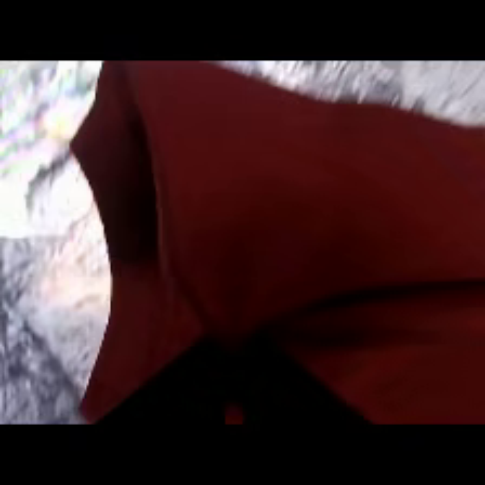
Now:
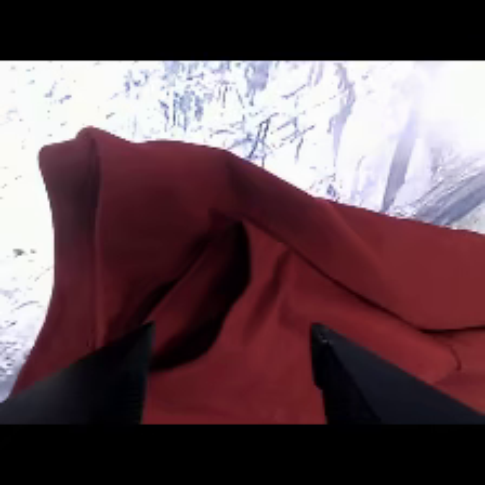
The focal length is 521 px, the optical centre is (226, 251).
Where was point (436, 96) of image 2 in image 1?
out of view
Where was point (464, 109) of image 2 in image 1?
out of view
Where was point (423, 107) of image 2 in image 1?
out of view
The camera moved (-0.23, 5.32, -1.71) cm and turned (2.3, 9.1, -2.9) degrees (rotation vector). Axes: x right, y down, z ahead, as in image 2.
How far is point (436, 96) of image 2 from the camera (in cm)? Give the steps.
Match in image 1: out of view, so can't triangulate
Estimated depth ≈ 31.5 cm
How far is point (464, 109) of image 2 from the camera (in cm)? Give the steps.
Match in image 1: out of view, so can't triangulate
Estimated depth ≈ 32.4 cm
